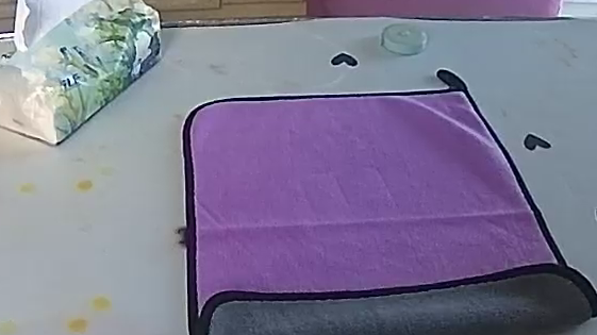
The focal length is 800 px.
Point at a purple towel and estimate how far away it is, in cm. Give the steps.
Location: (352, 220)
Endpoints: (188, 234), (541, 219)
Apparent size = √((541 − 188)² + (234 − 219)²) = 353 px
Real size ≈ 29.3 cm
Depth = focal length × real size ÷ apparent size = 800 × 29.3 ÷ 353 = 66.4 cm
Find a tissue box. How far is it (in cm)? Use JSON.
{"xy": [45, 90], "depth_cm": 65.0}
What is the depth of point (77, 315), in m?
0.54
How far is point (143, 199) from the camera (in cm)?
64.2
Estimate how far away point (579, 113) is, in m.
0.81
